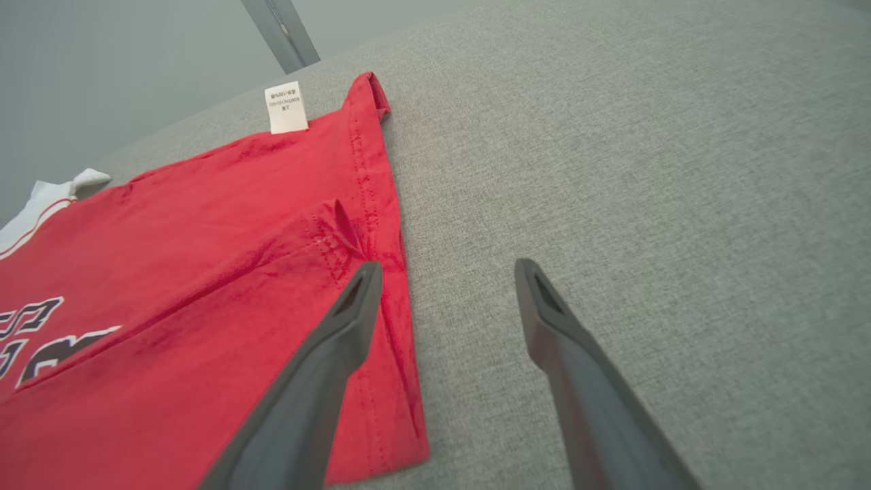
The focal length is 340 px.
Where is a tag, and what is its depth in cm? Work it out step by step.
Location: (286, 106)
Edges: (281, 85), (290, 130)
Size in the image = √((290 - 281)² + (130 - 85)²) = 46 px
True size ≈ 3.1 cm
Distance = focal length × true size / size in the image = 340 × 3.1 / 46 = 22.9 cm
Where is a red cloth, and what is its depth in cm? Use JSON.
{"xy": [207, 256], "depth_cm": 17.9}
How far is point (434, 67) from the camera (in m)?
0.254
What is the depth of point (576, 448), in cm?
6.4
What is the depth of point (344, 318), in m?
0.081
